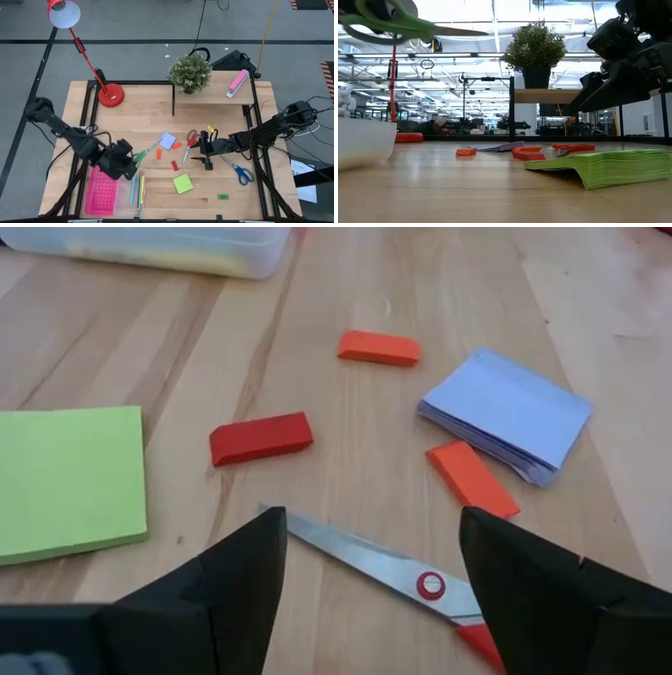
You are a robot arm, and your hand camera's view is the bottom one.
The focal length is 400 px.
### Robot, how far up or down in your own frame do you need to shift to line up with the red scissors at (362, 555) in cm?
down 4.2

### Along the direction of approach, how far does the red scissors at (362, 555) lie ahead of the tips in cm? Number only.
4.5

